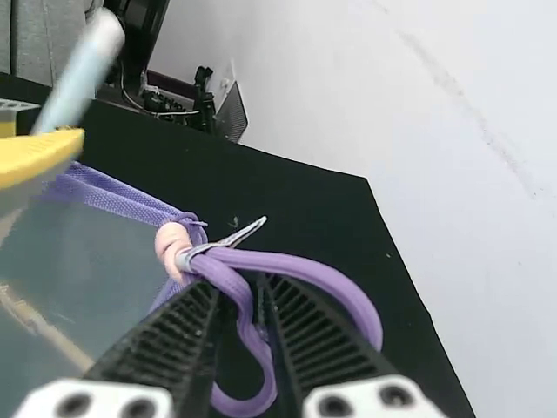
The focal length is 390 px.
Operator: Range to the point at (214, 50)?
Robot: About 70.0 in.
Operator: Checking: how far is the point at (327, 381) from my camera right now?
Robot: About 3.4 in.
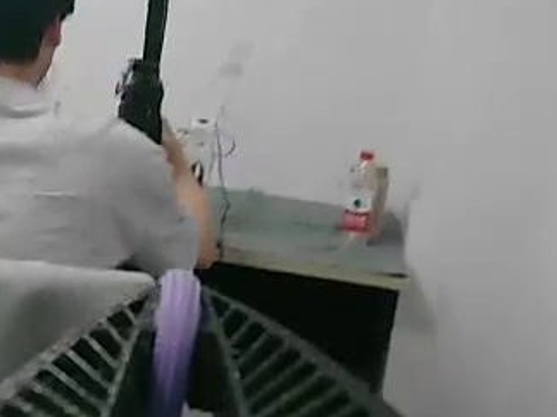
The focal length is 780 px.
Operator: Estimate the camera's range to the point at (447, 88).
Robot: About 65.1 in.
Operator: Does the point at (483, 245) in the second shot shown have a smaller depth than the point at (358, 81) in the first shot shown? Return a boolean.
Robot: False
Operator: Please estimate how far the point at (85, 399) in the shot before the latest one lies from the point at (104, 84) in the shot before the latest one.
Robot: About 74.7 in.
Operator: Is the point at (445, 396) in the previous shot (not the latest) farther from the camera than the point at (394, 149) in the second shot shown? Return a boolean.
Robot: False
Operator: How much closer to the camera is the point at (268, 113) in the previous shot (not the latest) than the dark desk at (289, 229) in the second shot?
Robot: 19.9 in.
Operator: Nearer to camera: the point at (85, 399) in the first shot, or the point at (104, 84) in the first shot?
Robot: The point at (85, 399) in the first shot.
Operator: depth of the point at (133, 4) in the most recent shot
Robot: About 73.4 in.
